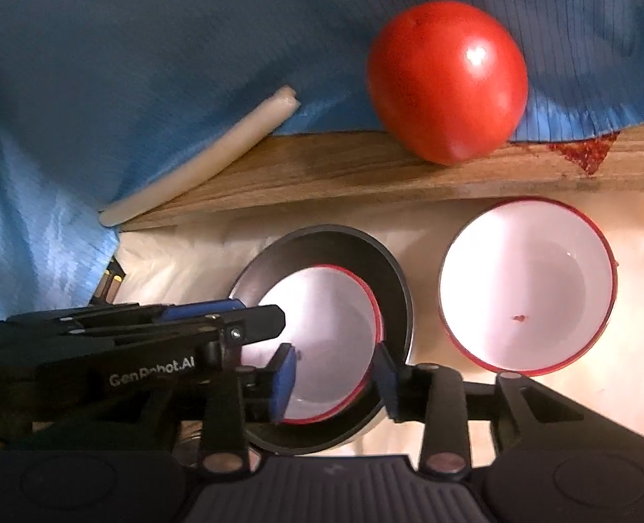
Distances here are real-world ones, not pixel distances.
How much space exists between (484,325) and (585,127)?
0.368 ft

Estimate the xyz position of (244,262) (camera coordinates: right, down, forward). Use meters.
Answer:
(-0.064, 0.001, 0.310)

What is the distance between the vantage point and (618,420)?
128mm

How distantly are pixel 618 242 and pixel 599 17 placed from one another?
4.75 inches

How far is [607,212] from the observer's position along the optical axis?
16.3cm

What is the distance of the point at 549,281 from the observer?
0.574ft

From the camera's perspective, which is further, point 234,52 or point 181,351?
point 234,52

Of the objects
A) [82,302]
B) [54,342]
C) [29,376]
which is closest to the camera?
[29,376]

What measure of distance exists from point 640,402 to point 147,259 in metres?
0.440

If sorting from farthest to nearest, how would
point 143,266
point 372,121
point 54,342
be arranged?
point 143,266 > point 372,121 > point 54,342

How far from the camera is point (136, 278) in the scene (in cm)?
38.5

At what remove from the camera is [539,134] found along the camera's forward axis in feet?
0.469

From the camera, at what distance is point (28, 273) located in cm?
29.2

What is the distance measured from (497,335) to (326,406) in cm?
9.6

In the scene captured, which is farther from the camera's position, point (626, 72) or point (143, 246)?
point (143, 246)

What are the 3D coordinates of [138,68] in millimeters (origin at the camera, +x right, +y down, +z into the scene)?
(-131, -136, 220)

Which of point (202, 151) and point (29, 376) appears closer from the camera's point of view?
point (29, 376)

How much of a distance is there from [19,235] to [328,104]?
30.1 cm

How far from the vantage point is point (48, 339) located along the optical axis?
116 mm

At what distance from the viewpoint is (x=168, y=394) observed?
7.8 centimetres

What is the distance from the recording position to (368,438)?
19.6cm

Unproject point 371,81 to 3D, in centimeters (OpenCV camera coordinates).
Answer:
(2.0, -7.6, 14.6)

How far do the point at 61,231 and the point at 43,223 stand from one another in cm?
2.2
